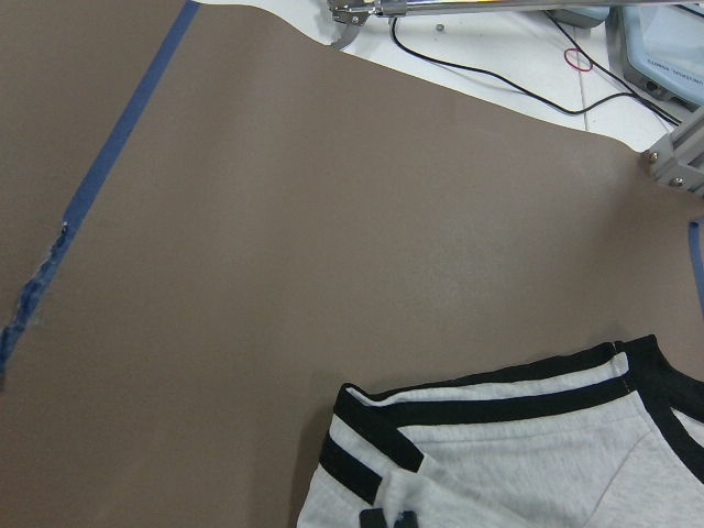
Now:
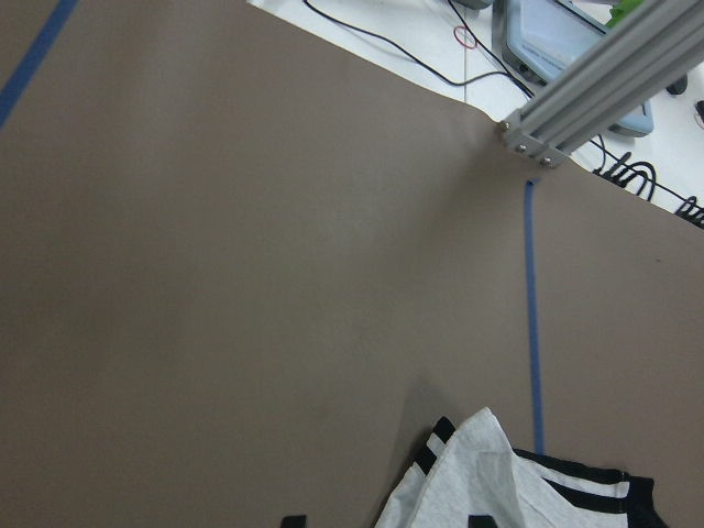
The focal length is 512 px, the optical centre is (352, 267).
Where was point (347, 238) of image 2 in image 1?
[471, 313]
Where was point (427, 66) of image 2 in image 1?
[538, 96]
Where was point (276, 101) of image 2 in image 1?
[377, 156]
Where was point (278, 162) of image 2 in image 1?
[383, 226]
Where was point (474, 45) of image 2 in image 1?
[589, 67]
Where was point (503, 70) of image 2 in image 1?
[627, 91]
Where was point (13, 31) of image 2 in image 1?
[94, 111]
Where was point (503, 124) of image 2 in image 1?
[649, 155]
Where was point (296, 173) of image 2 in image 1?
[405, 238]
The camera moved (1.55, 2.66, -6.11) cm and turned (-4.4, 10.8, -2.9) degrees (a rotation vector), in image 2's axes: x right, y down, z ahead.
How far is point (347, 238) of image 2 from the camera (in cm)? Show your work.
Same point in image 1: (471, 313)
Lens distortion: small
Without the rotation = (471, 313) rotated by (4.4, -10.8, 2.9) degrees = (371, 276)
Disparity in y = 276 − 238 = 38 px
Pixels from centre = 276 − 267 = 9 px
Depth = (focal length × move down − pixels from centre × move ahead) ÷ disparity = (512 × 2.66 − 9 × (-6.11)) ÷ 38 = (1361.92 − (-54.99)) ÷ 38 = 1416.91 ÷ 38 = 37.3 cm
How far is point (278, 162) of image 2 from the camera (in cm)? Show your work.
Same point in image 1: (383, 226)
Lens distortion: small
Without the rotation = (383, 226) rotated by (4.4, -10.8, 2.9) degrees = (289, 185)
Disparity in y = 185 − 162 = 23 px
Pixels from centre = 185 − 267 = -82 px
Depth = (focal length × move down − pixels from centre × move ahead) ÷ disparity = (512 × 2.66 − (-82) × (-6.11)) ÷ 23 = (1361.92 − 501.02) ÷ 23 = 860.9 ÷ 23 = 37.4 cm
